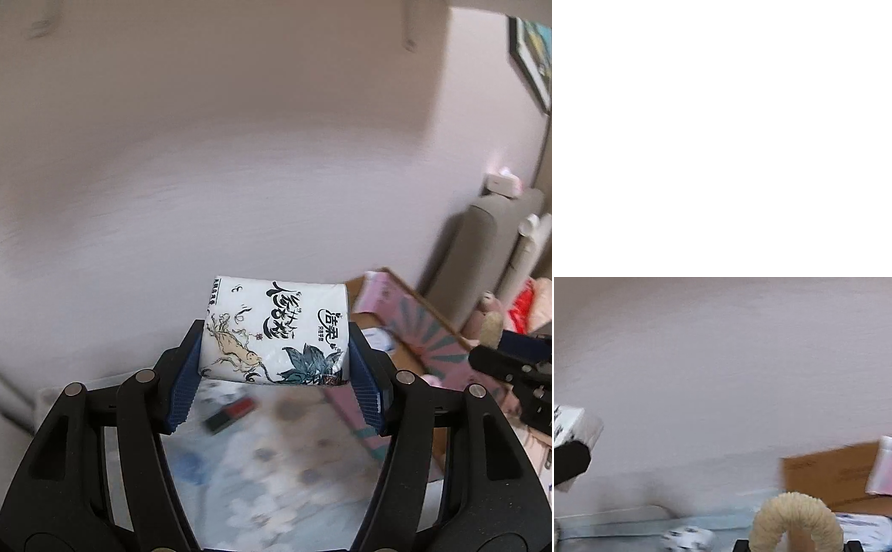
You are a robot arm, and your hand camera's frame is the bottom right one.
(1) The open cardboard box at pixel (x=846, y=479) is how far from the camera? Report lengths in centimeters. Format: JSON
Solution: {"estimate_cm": 35.4}
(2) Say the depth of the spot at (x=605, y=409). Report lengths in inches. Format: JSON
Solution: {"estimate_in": 14.6}
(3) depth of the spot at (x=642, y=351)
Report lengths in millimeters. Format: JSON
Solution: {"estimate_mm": 323}
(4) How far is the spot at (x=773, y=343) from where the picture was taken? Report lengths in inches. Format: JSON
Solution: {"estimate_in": 11.3}
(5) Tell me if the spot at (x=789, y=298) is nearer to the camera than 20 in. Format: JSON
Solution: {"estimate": true}
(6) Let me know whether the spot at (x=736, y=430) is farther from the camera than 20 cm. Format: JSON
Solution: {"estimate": true}
